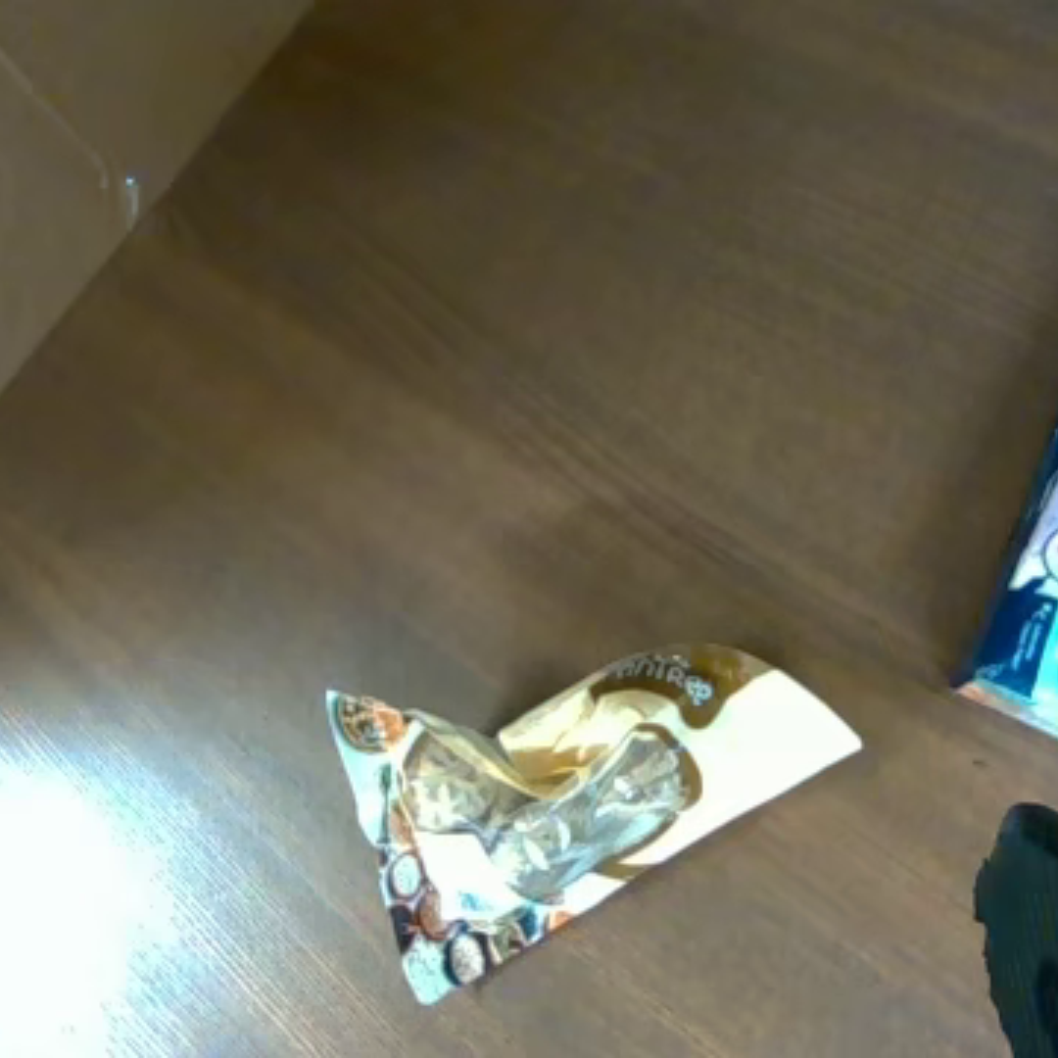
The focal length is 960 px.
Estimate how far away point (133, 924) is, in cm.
46.1
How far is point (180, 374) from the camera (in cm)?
54.7
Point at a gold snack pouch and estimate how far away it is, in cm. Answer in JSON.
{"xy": [518, 821], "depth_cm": 39.0}
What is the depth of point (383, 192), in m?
0.55
